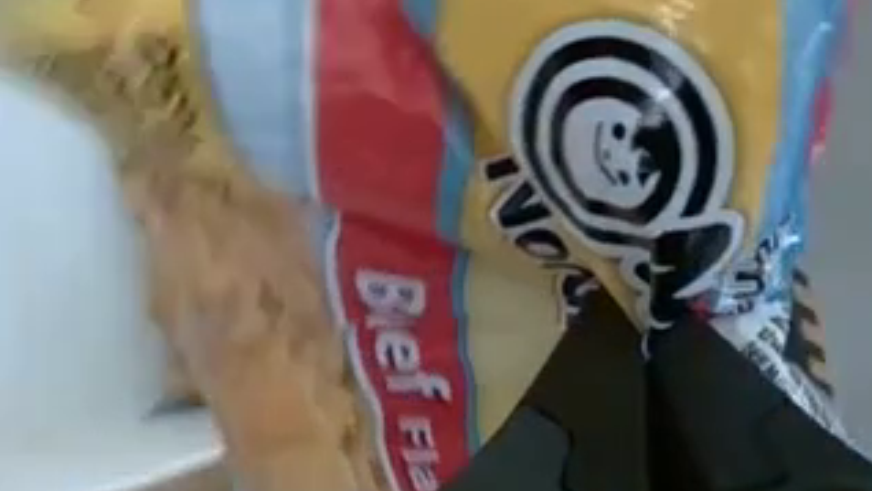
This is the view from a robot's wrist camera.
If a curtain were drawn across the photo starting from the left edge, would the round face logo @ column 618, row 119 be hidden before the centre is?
no
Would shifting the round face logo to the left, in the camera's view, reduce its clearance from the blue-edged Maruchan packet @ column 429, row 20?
yes
